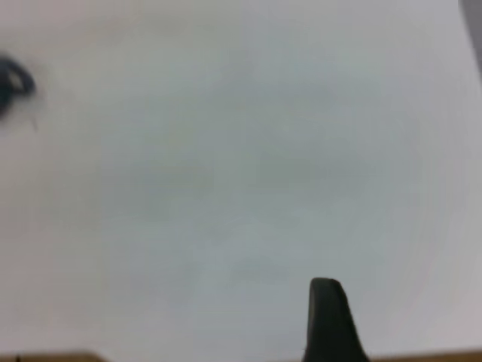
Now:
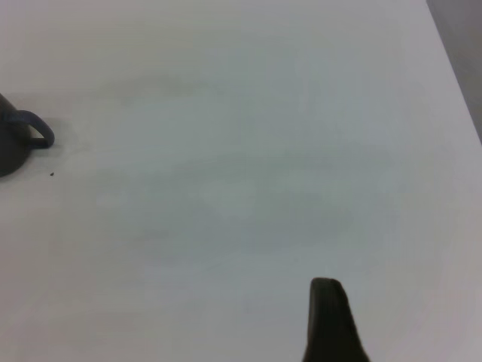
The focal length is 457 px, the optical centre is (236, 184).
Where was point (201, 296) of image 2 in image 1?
[197, 259]
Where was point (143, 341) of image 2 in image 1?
[139, 303]
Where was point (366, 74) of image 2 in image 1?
[371, 26]
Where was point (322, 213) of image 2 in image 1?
[322, 175]
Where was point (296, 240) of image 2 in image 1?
[294, 203]
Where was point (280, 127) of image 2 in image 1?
[280, 83]
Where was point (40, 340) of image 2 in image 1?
[35, 302]
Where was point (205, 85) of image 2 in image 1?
[201, 37]
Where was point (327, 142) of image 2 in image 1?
[328, 101]
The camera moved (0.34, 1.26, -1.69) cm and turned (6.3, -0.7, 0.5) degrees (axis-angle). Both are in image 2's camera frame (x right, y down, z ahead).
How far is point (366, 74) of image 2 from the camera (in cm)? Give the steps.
Match in image 1: (371, 26)
Lens distortion: small
With the camera's turn undone = (371, 26) rotated by (-6.3, 0.7, -0.5) degrees = (372, 79)
Shift in x = 372 - 366 = 6 px, too small to triangulate
Depth by eye ≈ 63.0 cm
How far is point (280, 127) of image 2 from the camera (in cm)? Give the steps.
Match in image 1: (280, 83)
Lens distortion: small
With the camera's turn undone = (280, 83) rotated by (-6.3, 0.7, -0.5) degrees = (284, 134)
Shift in y = 134 - 127 = 7 px, too small to triangulate
Depth by eye ≈ 58.7 cm
